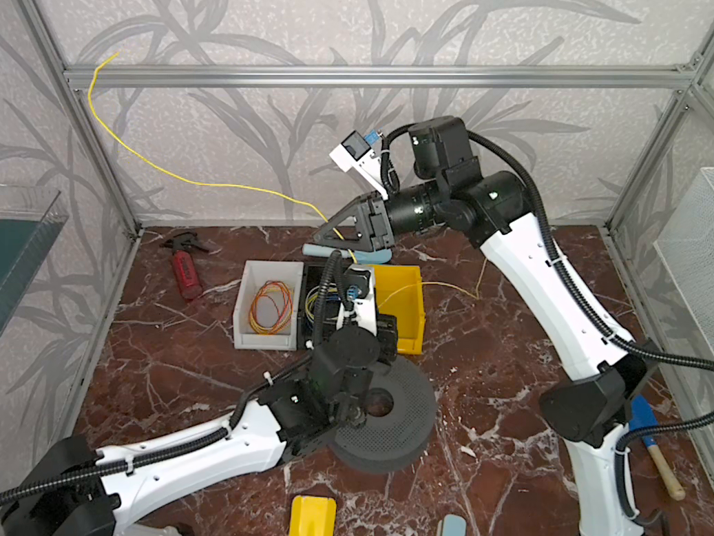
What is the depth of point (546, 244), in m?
0.549
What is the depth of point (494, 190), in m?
0.564
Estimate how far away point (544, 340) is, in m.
1.034
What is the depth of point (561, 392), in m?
0.552
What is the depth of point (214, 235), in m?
1.219
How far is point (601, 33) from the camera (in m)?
0.932
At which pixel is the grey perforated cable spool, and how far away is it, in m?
(408, 426), 0.847 m
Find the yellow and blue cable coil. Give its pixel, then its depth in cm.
(333, 300), 108.1 cm
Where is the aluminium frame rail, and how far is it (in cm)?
(662, 78), 97.2 cm
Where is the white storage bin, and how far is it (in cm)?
(268, 304), 101.5 cm
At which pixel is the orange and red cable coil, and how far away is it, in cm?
(270, 311), 101.3 cm
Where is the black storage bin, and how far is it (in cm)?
(312, 275), 104.3 cm
